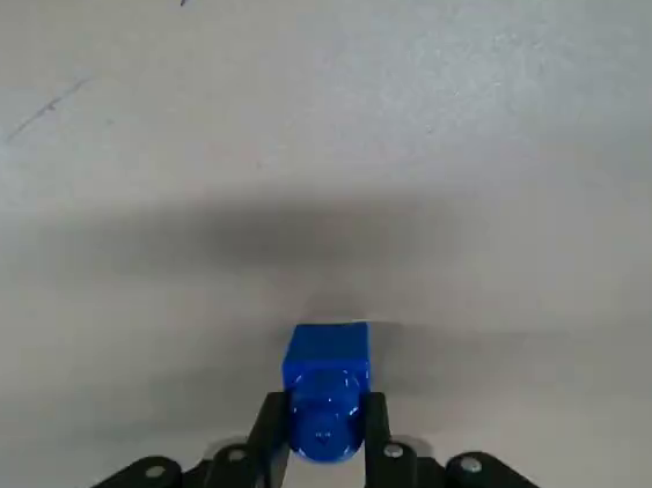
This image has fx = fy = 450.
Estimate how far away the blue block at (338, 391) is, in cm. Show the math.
Real size ≈ 2.6 cm
Endpoints: (289, 393), (368, 391)
Apparent size = √((368 − 289)² + (393 − 391)²) = 79 px
Distance from the camera = focal length × real size / apparent size = 450 × 2.6 / 79 = 14.8 cm
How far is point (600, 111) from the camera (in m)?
0.165
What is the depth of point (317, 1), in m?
0.159
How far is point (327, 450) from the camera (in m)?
0.142
